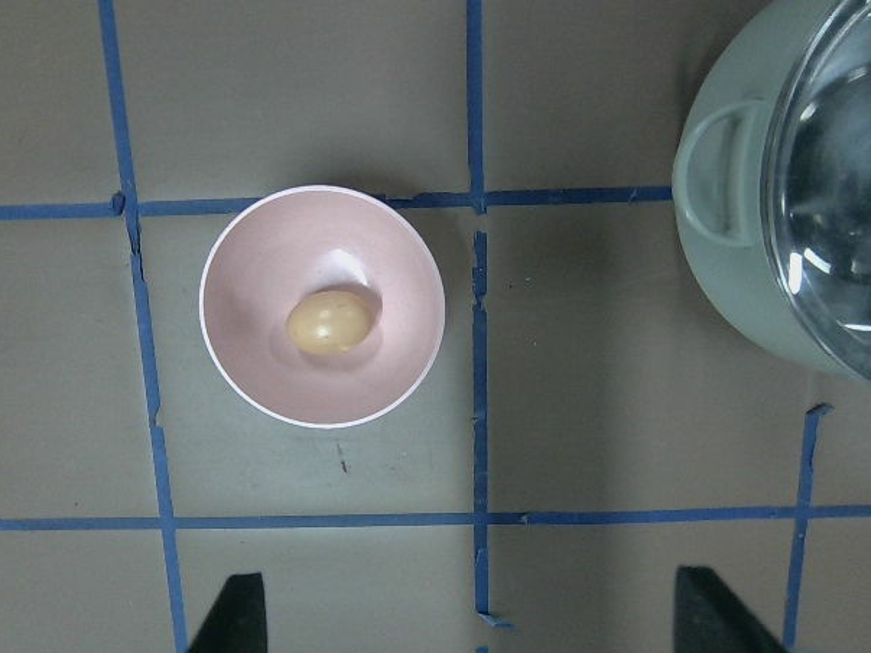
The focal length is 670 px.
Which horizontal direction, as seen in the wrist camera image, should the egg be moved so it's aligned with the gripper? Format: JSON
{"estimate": "right"}

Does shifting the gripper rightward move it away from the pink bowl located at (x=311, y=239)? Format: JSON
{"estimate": true}

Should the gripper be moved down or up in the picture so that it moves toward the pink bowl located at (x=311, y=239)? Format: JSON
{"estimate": "up"}

